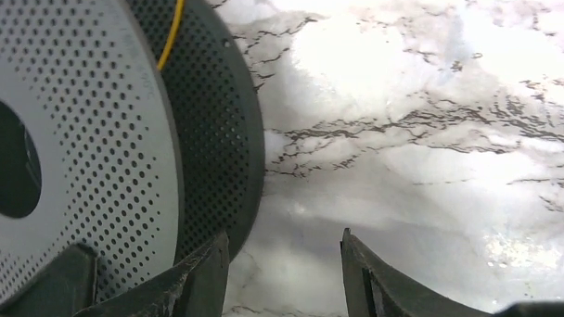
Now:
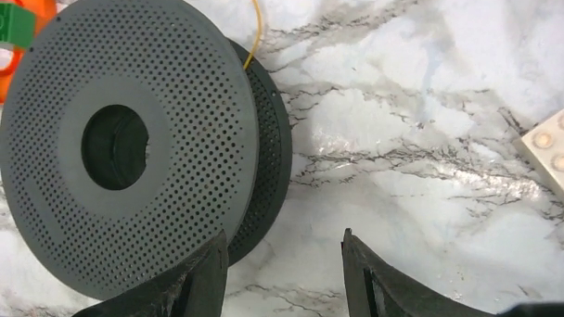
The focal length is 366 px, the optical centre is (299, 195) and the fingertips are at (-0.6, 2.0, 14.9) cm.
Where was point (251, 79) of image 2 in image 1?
[192, 25]
